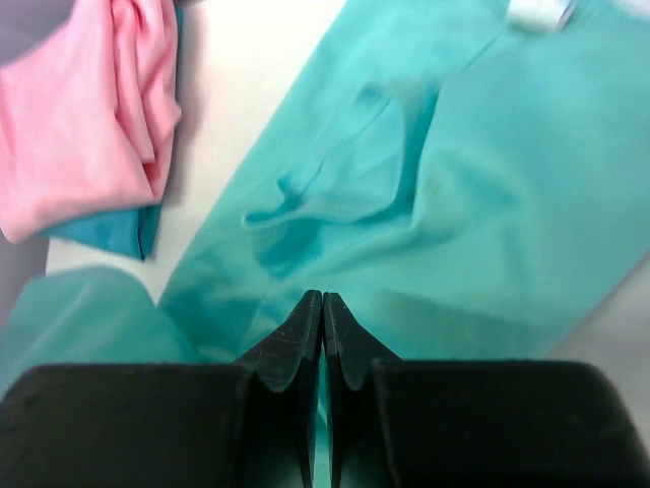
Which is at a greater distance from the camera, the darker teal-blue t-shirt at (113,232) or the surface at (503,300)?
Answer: The farther one is the darker teal-blue t-shirt at (113,232).
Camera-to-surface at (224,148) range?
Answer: The camera is 0.295 metres from the surface at (224,148).
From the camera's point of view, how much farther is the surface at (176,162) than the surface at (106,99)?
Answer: About 0.043 metres.
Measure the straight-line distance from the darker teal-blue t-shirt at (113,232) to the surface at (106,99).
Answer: It's about 0.107 metres.
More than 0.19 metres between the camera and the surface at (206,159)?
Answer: Yep
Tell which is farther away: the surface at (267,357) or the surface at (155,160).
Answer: The surface at (155,160), I'd say.
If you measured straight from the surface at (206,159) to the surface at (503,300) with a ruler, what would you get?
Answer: roughly 0.237 metres
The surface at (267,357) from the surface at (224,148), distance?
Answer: I'd say 0.240 metres.
